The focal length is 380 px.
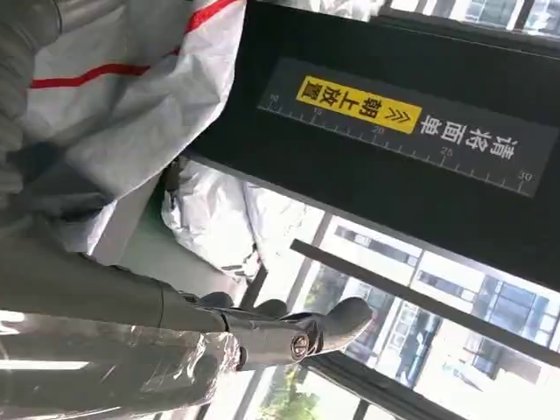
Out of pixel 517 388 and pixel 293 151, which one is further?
pixel 517 388

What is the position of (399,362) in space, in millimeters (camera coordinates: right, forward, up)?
(696, 2199, -892)

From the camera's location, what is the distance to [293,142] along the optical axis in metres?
0.29

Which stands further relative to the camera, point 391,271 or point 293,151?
point 391,271

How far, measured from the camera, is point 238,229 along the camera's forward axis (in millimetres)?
489

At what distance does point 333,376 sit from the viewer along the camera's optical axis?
2.13 m

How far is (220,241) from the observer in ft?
1.53

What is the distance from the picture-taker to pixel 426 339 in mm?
2238

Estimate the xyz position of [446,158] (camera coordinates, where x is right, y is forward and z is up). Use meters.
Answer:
(0.114, 0.260, 0.035)

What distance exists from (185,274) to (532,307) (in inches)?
96.76

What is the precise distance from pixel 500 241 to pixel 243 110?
212mm

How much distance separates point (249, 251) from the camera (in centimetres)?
55.0

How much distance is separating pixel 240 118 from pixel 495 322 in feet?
8.16

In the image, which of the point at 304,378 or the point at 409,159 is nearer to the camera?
the point at 409,159

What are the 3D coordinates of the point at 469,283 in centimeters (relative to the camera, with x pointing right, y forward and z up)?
(119.5, 238.4, -46.2)

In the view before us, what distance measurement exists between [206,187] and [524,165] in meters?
0.29

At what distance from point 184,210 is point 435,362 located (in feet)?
7.24

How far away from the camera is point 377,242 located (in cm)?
259.3

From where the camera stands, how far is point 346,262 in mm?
2560

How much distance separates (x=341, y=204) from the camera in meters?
0.28

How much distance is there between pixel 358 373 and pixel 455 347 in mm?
595
